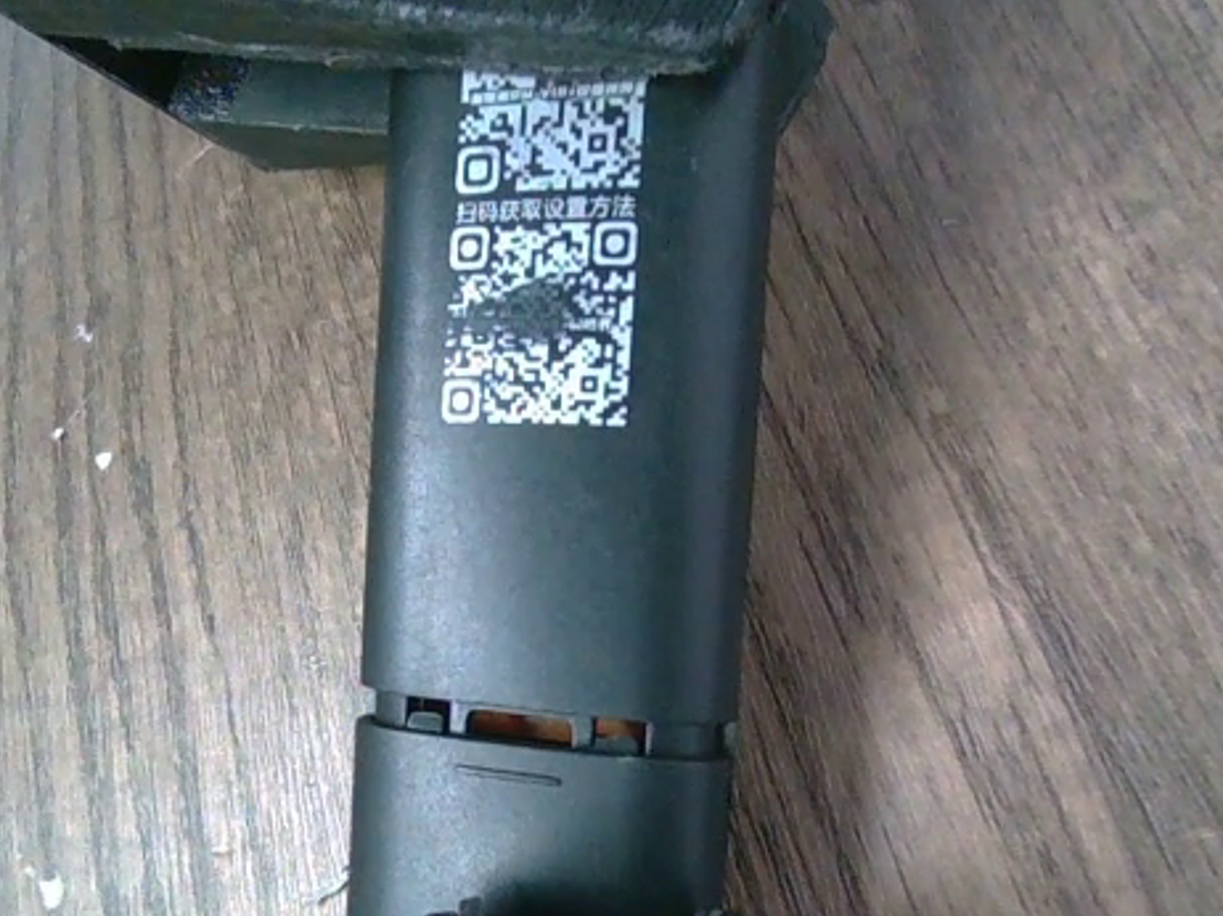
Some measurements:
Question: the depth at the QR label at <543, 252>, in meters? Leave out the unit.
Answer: 0.096

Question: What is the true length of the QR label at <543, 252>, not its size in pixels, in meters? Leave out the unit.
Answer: 0.032

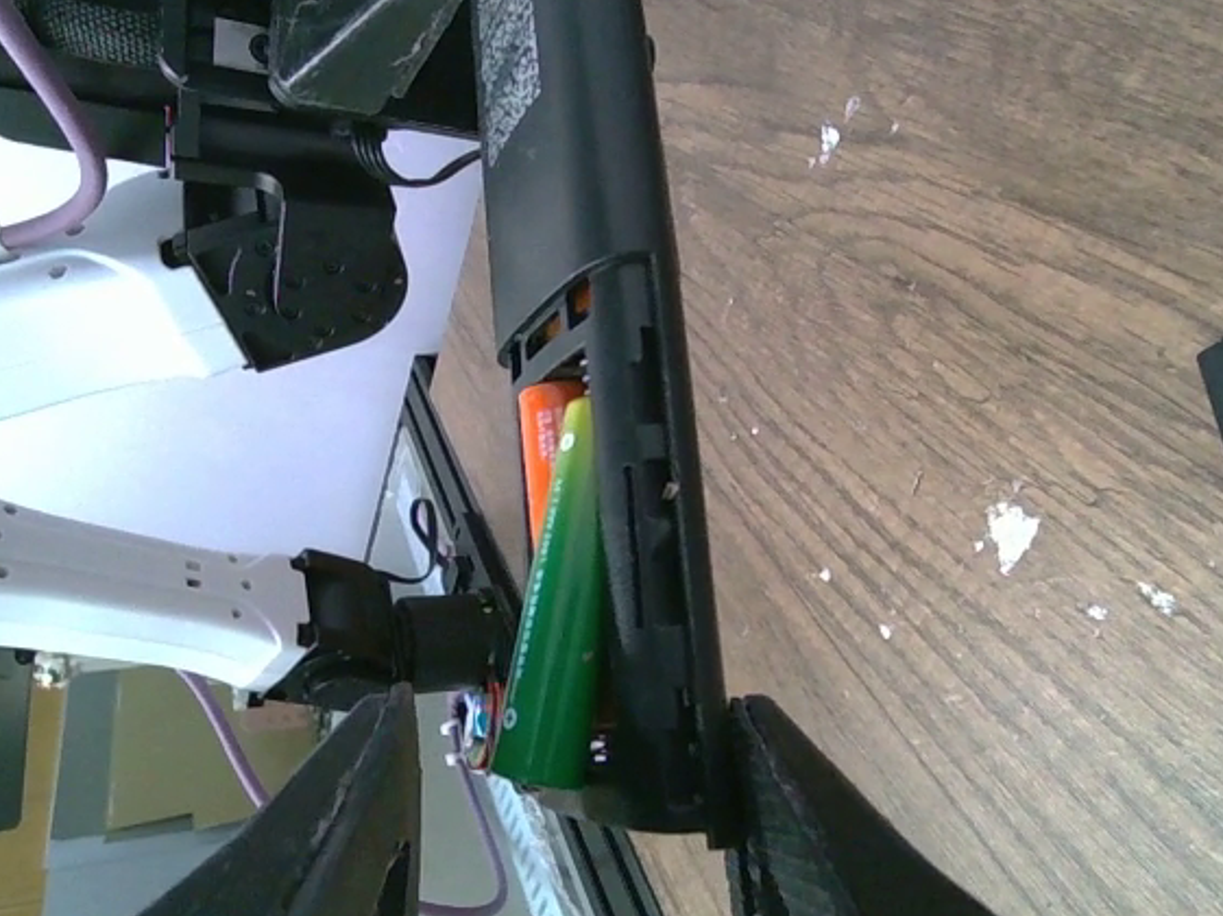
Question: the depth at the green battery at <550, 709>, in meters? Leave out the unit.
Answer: 0.089

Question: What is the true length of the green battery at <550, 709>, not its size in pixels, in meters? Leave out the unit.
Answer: 0.035

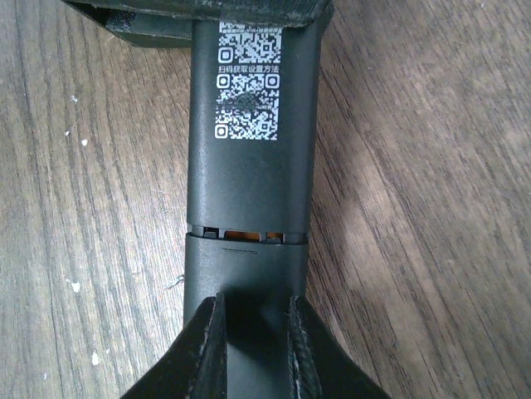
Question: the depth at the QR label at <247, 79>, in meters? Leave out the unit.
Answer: 0.094

